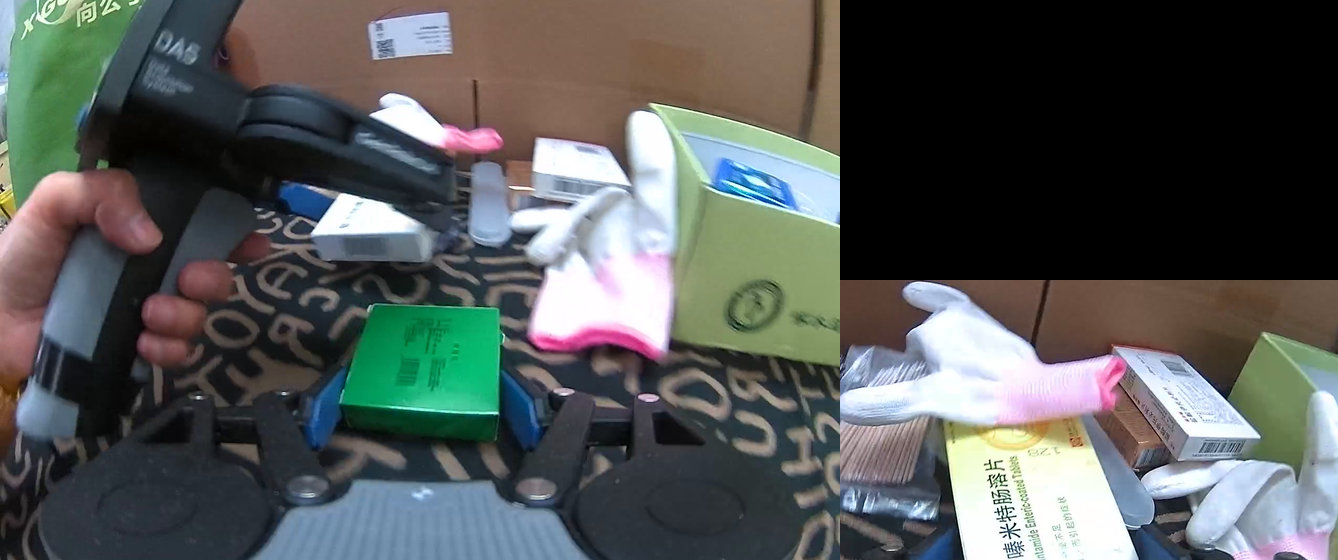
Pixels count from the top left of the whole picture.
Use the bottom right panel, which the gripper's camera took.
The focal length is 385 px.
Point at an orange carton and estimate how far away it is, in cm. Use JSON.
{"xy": [1130, 434], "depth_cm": 22.8}
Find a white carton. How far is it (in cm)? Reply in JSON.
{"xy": [1192, 409], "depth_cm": 22.7}
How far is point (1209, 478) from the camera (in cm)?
21.1
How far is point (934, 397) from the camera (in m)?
0.15
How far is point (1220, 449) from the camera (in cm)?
21.6
